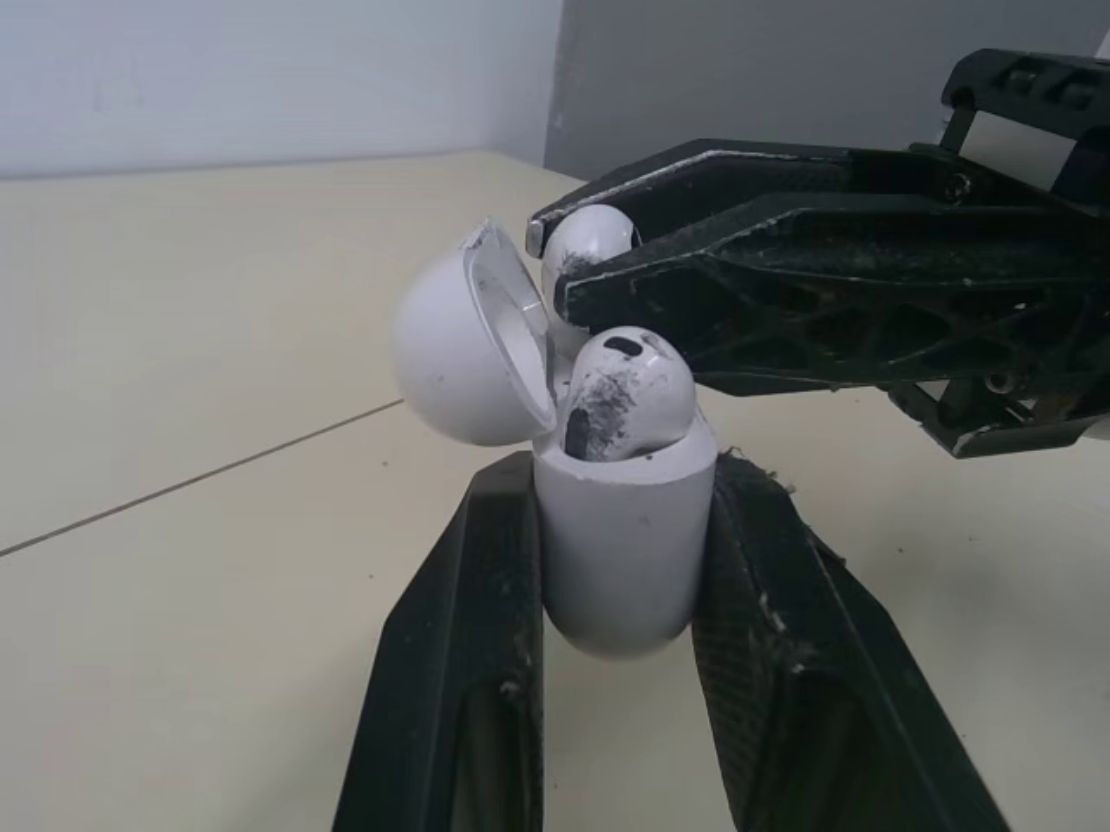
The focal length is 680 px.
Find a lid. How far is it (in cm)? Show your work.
Location: (465, 338)
Edges: (461, 244), (479, 444)
Size in pixels = √((479 - 461)² + (444 - 244)²) = 201 px
Real size ≈ 2.1 cm
Distance = focal length × real size / size in pixels = 680 × 2.1 / 201 = 7.1 cm
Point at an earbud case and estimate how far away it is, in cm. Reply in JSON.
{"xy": [621, 564], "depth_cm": 7.2}
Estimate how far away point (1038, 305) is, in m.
0.09
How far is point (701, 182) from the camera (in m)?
0.10
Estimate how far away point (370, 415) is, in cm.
27.2
